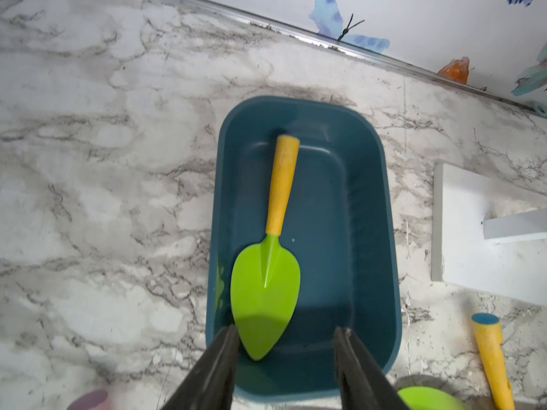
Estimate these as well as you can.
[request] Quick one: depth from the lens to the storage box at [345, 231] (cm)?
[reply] Maybe 27.1 centimeters.
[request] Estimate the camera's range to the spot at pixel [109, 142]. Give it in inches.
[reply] It's 10.2 inches away.
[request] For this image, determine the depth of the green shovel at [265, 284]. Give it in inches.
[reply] About 9.4 inches from the camera.
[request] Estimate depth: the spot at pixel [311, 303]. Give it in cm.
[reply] Estimated at 24.7 centimeters.
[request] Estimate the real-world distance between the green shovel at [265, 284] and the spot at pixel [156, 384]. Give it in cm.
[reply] 12.9 centimeters or so.
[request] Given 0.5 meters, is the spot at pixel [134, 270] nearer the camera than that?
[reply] yes
